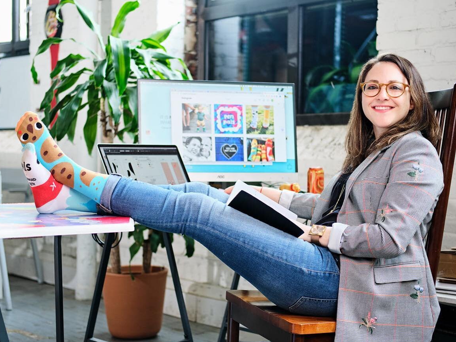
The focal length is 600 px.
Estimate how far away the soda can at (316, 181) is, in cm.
225.8
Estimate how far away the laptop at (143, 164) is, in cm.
202.0
